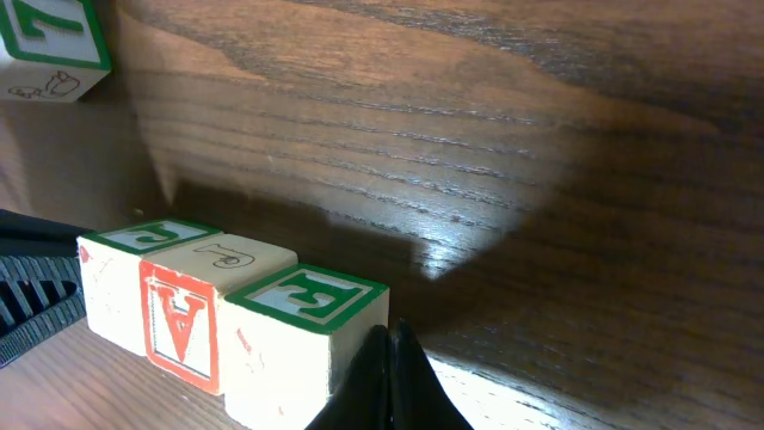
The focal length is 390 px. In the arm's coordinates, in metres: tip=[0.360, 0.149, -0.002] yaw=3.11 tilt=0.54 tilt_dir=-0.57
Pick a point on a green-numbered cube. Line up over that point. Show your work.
Green-numbered cube: at (48, 43)
Where the gripper would land: (377, 355)
Error right in the image ≈ -0.113 m
Error up in the image ≈ 0.082 m
Image right, in the arm's axes = (cos(yaw), sin(yaw)) = (cos(3.11), sin(3.11)) = (-1.000, 0.032)
Image up, in the arm's axes = (-sin(yaw), cos(yaw)) = (-0.032, -1.000)
Move = error right × image right + error up × image up = -0.113 × (-1.000, 0.032) + 0.082 × (-0.032, -1.000) = (0.110, -0.086) m
Goal = tip + move = (0.360, 0.149) + (0.110, -0.086) = (0.470, 0.063) m
Distance to move = √(0.110² + (-0.086)²) = 0.140 m
Lined up before the move (within 0.02 m)? 0.140 ≥ 0.02, so no
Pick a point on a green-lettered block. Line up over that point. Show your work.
Green-lettered block: at (313, 329)
Where the gripper would land: (377, 355)
Error right in the image ≈ -0.006 m
Error up in the image ≈ 0.013 m
Image right, in the arm's axes = (cos(yaw), sin(yaw)) = (cos(3.11), sin(3.11)) = (-1.000, 0.032)
Image up, in the arm's axes = (-sin(yaw), cos(yaw)) = (-0.032, -1.000)
Move = error right × image right + error up × image up = -0.006 × (-1.000, 0.032) + 0.013 × (-0.032, -1.000) = (0.006, -0.013) m
Goal = tip + move = (0.360, 0.149) + (0.006, -0.013) = (0.366, 0.136) m
Distance to move = √(0.006² + (-0.013)²) = 0.014 m
Lined up before the move (within 0.02 m)? 0.014 < 0.02, so yes
